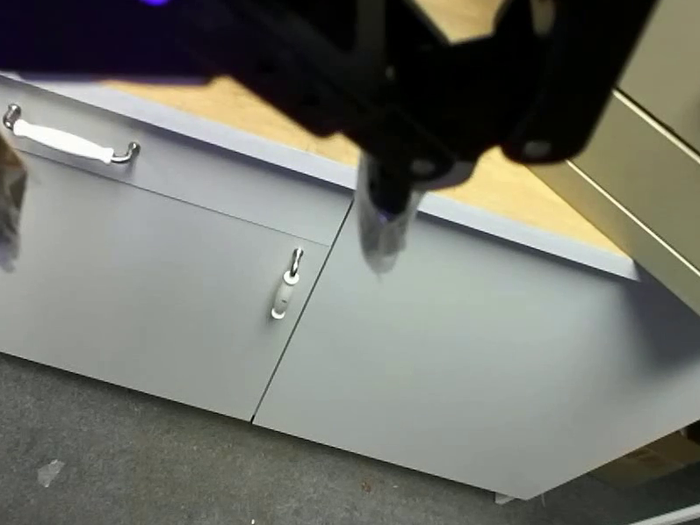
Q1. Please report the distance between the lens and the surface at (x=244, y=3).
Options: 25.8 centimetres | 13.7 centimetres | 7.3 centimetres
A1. 7.3 centimetres

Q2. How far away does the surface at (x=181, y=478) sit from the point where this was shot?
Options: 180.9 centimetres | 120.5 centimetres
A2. 120.5 centimetres

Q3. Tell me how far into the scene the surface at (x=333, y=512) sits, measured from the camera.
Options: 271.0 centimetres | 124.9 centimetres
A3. 124.9 centimetres

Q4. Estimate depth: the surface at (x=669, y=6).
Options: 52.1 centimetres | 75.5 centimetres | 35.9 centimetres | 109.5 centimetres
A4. 52.1 centimetres

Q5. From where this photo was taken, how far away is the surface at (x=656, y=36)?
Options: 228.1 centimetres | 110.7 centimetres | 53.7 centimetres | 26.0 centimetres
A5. 53.7 centimetres

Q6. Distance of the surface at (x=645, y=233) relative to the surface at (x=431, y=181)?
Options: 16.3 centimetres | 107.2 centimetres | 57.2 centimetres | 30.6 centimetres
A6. 57.2 centimetres

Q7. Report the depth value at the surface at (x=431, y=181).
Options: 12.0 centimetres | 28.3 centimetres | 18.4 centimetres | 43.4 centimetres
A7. 12.0 centimetres

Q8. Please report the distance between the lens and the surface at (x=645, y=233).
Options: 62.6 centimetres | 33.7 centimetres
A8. 62.6 centimetres

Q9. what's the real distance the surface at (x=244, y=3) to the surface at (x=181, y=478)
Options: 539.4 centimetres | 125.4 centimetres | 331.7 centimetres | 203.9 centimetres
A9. 125.4 centimetres

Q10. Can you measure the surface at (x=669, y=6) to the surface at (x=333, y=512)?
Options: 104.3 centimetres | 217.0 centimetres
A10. 104.3 centimetres

